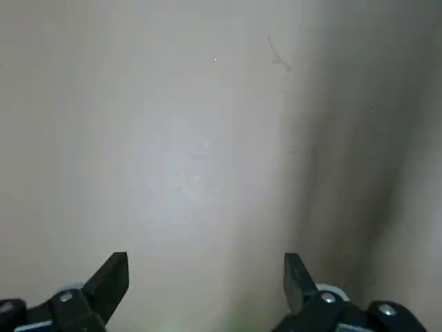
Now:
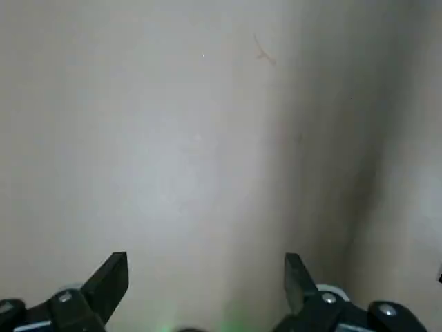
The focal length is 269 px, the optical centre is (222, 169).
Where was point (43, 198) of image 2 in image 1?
[51, 200]
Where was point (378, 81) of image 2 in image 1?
[402, 91]
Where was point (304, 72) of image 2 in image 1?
[321, 80]
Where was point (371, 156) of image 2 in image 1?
[391, 171]
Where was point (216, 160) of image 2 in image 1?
[225, 168]
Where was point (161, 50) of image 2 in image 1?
[172, 54]
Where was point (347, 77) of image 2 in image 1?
[367, 85]
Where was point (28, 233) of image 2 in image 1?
[36, 233]
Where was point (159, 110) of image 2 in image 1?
[167, 115]
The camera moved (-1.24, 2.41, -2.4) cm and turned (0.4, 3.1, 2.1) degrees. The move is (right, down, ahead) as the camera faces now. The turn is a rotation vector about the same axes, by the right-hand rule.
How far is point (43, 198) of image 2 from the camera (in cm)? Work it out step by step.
Match in image 1: (51, 200)
Lens distortion: small
Corrected for the turn = (51, 200) rotated by (-0.4, -3.1, -2.1) degrees = (31, 210)
Shift in x = 31 − 43 = -12 px
Pixels from centre = 31 − 222 = -191 px
Depth = (focal length × move right − pixels from centre × move ahead) ÷ shift = (269 × (-1.24) − (-191) × (-2.4)) ÷ (-12) = (-333.56 − 458.4) ÷ (-12) = -791.96 ÷ (-12) = 66.0 cm
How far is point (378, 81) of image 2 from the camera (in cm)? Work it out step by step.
Match in image 1: (402, 91)
Lens distortion: small
Corrected for the turn = (402, 91) rotated by (-0.4, -3.1, -2.1) degrees = (379, 90)
Shift in y = 90 − 81 = 9 px, too small to triangulate
Depth ≈ 56.9 cm
